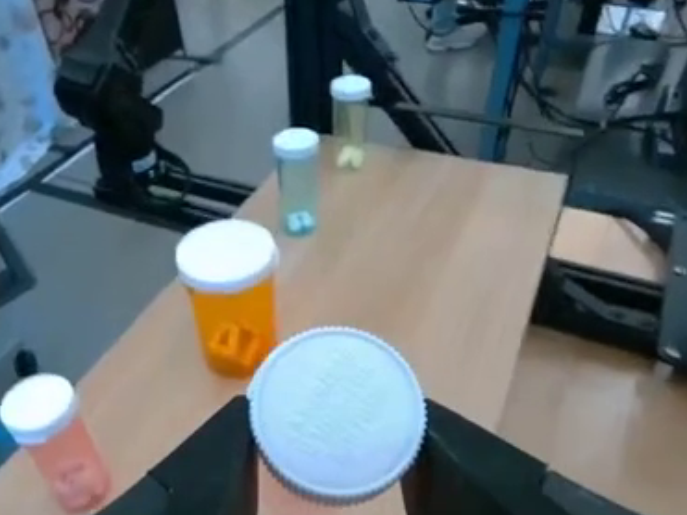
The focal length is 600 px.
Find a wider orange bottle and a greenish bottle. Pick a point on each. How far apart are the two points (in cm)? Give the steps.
Wider orange bottle: pixel (230, 299), depth ≈ 26.5 cm
Greenish bottle: pixel (297, 180), depth ≈ 35.8 cm
Difference in the image plane ≈ 8.1 cm
Depth difference = 35.8 - 26.5 = 9.3 cm
Distance = sqrt(difference in the image plane^2 + depth difference^2) = sqrt(8.1^2 + 9.3^2) = 12.3 cm
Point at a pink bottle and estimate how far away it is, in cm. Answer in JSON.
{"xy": [52, 438], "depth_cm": 22.0}
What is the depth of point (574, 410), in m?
0.45
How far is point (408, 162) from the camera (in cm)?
43.6
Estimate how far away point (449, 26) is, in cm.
300.1
